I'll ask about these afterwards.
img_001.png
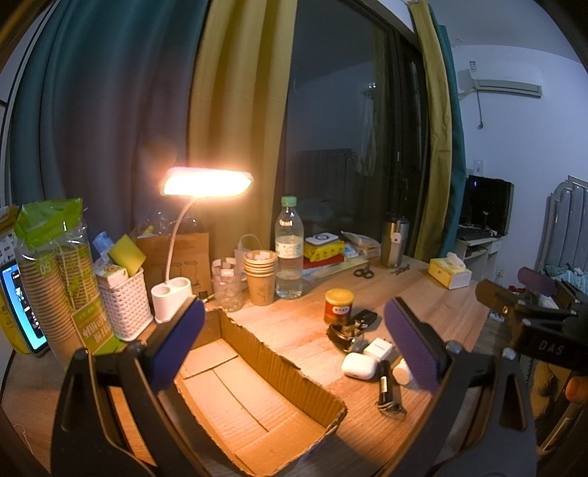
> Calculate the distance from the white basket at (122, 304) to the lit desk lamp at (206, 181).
0.257 metres
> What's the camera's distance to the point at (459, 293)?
0.489 metres
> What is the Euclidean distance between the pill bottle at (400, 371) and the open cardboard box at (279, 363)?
0.181 metres
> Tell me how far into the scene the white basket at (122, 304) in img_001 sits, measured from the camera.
0.295 metres
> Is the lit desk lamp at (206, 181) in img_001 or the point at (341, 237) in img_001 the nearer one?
the lit desk lamp at (206, 181) in img_001
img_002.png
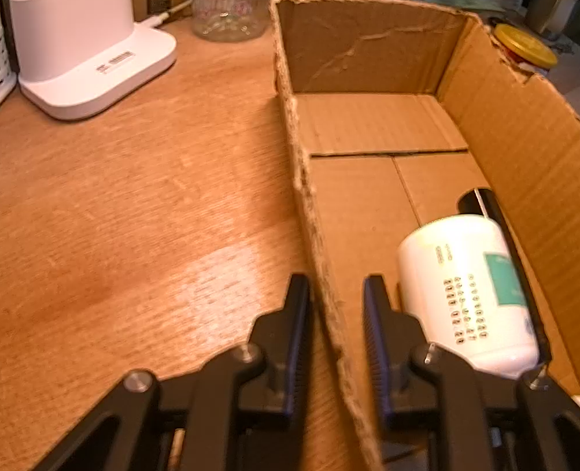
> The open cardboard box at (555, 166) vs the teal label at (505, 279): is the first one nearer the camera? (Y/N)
N
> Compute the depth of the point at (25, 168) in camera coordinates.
0.151 metres
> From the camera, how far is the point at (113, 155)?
0.165 metres
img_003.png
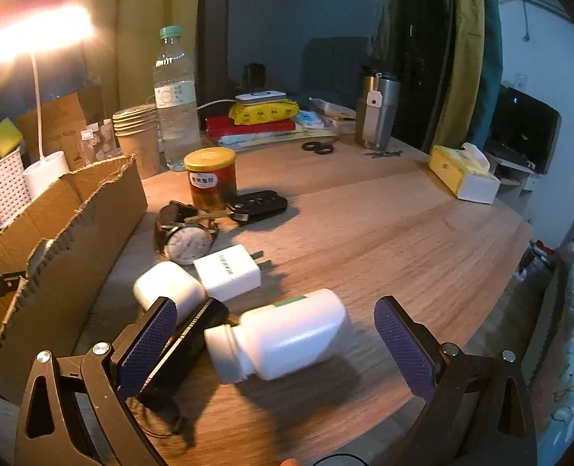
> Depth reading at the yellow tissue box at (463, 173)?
0.288 metres
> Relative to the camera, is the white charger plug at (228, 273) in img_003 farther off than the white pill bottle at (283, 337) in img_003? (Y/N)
Y
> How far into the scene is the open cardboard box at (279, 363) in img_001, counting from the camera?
0.255 metres
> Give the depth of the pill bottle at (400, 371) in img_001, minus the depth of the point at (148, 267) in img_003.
0.070 metres
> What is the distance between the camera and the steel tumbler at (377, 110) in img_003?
0.385 metres
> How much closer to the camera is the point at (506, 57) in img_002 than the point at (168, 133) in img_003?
0.161 metres
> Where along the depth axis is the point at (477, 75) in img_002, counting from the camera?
0.171 metres
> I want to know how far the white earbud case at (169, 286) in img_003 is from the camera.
0.152 metres
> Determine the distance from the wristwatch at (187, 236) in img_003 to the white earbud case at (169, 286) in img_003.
0.047 metres
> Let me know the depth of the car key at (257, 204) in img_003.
0.244 metres
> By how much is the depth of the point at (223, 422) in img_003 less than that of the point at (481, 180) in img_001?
1.243 metres
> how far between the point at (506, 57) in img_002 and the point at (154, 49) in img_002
0.220 metres
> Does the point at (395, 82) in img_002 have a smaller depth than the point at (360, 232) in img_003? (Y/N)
Y
